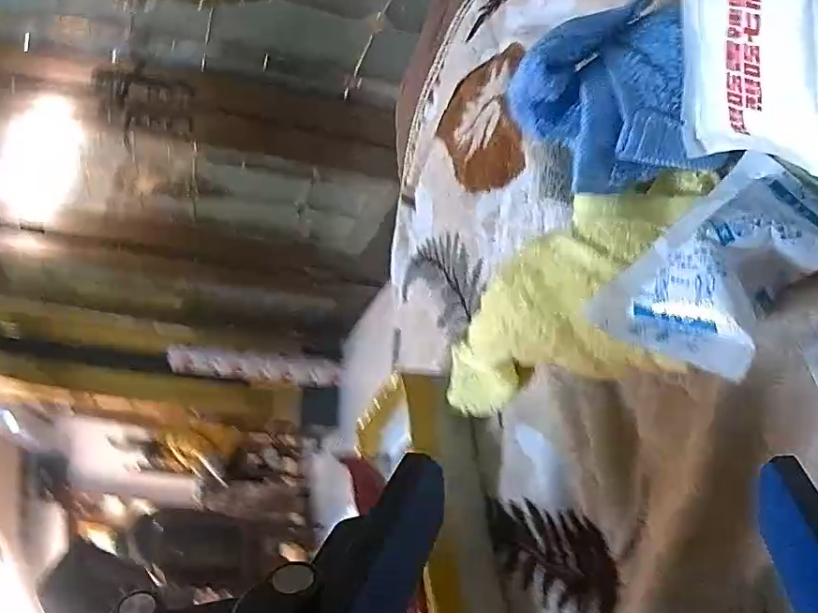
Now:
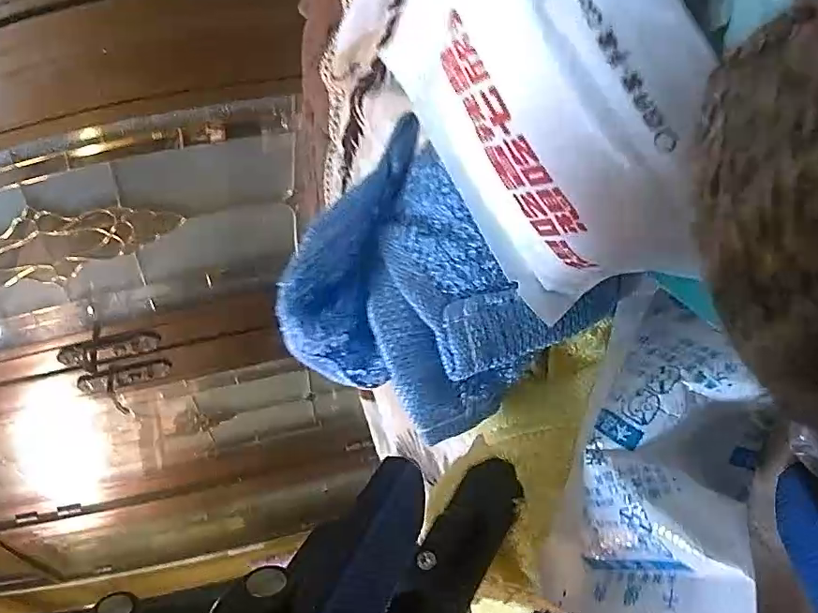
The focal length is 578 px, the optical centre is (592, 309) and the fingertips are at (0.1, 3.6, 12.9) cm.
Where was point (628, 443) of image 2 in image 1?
[723, 240]
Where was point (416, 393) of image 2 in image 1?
[590, 152]
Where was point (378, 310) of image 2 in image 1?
[589, 91]
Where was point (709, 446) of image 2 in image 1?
[752, 275]
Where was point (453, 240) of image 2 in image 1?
[662, 75]
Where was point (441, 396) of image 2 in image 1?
[602, 163]
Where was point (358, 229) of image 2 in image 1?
[597, 38]
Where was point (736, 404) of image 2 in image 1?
[784, 259]
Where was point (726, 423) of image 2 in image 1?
[769, 267]
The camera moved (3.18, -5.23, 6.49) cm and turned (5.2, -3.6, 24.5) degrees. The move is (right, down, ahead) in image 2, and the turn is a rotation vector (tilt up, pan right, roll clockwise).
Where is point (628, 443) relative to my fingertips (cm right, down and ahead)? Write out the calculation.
In image 1: (723, 240)
Lens distortion: small
With the camera's turn undone = (723, 240) rotated by (-5.2, 3.6, -24.5) degrees = (729, 235)
Parallax in y = 235 − 443 = -208 px
Pixels from centre = 235 − 309 = -74 px
Depth = (focal length × move down − pixels from centre × move ahead) / parallax = (578 × (-5.23) − (-74) × 6.49) / (-208) = (-3022.94 − (-480.26)) / (-208) = -2542.68 / (-208) = 12.2 cm
Right of the camera = (x − centre x) × depth / focal length = (628 − 592) × 12.2 / 578 = 0.8 cm
Down from the camera = (y − centre y) × depth / focal length = (443 − 309) × 12.2 / 578 = 2.8 cm
Offset = (right, down, depth) − fingertips = (0.8, 2.8, 12.2) − (0.1, 3.6, 12.9) = (0.7, -0.8, -0.7) cm
Between the fingers? yes
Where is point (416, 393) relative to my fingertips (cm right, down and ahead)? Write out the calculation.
In image 1: (590, 152)
Lens distortion: small
With the camera's turn undone = (590, 152) rotated by (-5.2, 3.6, -24.5) degrees = (572, 213)
Parallax in y = 213 − 393 = -180 px
Pixels from centre = 213 − 309 = -96 px
Depth = (focal length × move down − pixels from centre × move ahead) / parallax = (578 × (-5.23) − (-96) × 6.49) / (-180) = (-3022.94 − (-623.04)) / (-180) = -2399.9 / (-180) = 13.3 cm
Right of the camera ≈ -4.2 cm
Down from the camera ≈ 2.0 cm
Offset = (right, down, depth) − fingertips = (-4.2, 2.0, 13.3) − (0.1, 3.6, 12.9) = (-4.3, -1.6, 0.4) cm
Between the fingers? maybe
